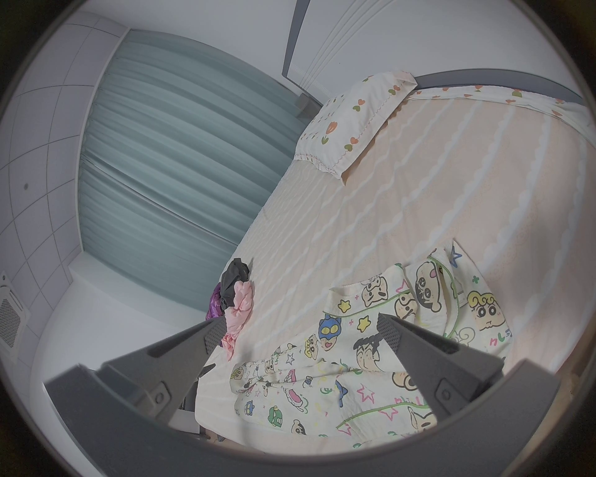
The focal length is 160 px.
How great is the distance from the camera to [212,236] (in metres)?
1.74

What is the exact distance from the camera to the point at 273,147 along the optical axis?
1.38m

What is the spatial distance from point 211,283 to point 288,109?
7.741 ft

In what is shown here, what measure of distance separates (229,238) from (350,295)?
1.80 metres

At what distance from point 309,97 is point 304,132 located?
48.0 centimetres

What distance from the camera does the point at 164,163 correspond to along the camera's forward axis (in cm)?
122.2

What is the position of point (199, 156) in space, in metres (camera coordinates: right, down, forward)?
(-0.933, -0.783, 1.282)

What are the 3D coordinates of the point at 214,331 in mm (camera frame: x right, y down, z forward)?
(-46, 51, 76)

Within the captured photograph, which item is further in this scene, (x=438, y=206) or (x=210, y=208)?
(x=210, y=208)

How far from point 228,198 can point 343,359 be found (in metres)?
1.69

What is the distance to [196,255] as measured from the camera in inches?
72.53

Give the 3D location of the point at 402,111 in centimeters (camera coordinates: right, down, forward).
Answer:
(29.1, -35.4, 32.3)

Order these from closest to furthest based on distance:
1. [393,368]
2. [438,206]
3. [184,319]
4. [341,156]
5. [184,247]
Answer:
[393,368]
[438,206]
[341,156]
[184,247]
[184,319]

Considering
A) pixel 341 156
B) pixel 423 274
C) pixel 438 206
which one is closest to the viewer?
pixel 423 274

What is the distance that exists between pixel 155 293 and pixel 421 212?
10.853 ft

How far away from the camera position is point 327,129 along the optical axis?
17.43 inches

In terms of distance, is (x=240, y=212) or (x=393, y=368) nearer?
(x=393, y=368)

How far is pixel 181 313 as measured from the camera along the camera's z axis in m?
2.17

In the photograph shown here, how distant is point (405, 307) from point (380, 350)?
5.8cm

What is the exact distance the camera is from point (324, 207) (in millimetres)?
455

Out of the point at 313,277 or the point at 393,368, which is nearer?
the point at 393,368

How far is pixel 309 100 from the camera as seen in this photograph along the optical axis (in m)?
0.97

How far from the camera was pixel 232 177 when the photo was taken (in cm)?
145.1
